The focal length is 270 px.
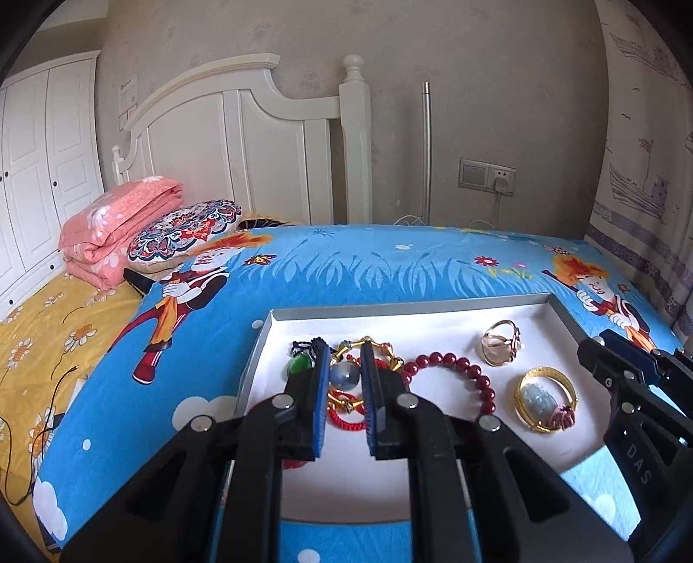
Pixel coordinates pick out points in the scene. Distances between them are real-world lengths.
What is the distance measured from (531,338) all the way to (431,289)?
13.1cm

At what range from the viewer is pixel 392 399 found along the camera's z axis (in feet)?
0.27

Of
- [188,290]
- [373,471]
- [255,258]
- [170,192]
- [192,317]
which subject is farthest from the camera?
[170,192]

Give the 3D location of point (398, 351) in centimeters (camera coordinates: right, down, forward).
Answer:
(4.4, 5.5, 21.7)

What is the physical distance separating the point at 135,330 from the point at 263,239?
0.25 metres

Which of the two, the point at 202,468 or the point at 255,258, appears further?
the point at 255,258

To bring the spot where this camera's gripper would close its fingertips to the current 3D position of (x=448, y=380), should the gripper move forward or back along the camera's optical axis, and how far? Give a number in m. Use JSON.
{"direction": "forward", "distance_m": 0.061}

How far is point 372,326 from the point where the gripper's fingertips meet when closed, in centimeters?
10.6

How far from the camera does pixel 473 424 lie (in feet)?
0.22

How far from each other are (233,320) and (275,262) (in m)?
0.12

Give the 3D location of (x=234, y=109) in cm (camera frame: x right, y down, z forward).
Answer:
(-39.0, -61.5, 72.9)

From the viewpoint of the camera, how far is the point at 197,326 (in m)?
0.26

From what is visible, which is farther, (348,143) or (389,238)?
(348,143)

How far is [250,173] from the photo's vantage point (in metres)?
0.85

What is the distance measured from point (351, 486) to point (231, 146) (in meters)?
1.02

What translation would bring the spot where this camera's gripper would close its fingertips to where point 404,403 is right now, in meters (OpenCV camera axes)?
(0.018, 0.001, -0.056)

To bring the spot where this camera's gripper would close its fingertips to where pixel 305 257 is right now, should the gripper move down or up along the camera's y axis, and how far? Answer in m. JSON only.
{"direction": "up", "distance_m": 0.074}

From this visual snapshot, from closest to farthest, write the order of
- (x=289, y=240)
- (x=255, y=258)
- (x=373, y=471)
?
1. (x=373, y=471)
2. (x=255, y=258)
3. (x=289, y=240)

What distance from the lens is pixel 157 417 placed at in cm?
16.3

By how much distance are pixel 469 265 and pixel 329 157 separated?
1.903ft

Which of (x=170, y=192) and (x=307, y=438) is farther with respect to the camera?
(x=170, y=192)

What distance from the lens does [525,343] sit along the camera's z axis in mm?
210

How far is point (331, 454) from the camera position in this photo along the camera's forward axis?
0.15 metres

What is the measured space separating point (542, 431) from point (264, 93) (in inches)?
39.13

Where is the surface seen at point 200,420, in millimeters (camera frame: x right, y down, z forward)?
(-43, 41, 64)

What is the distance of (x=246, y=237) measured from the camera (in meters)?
0.45

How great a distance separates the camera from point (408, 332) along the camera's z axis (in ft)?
0.76
